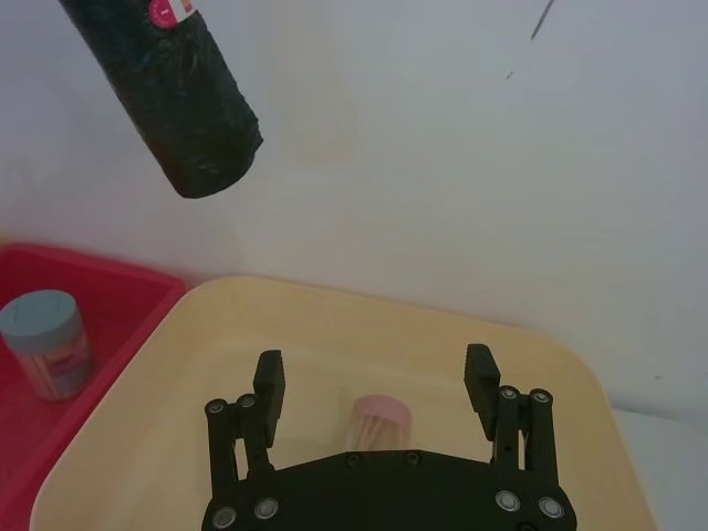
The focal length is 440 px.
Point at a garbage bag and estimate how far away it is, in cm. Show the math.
Position in the image: (177, 100)
Edge pixels: (124, 105), (218, 48)
Size in the image = √((218 − 124)² + (105 − 48)²) = 110 px
Physical size ≈ 4.2 cm
Depth = focal length × physical size / size in the image = 440 × 4.2 / 110 = 16.8 cm
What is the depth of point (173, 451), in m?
0.323
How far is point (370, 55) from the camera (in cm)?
28.2
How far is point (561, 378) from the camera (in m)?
0.358
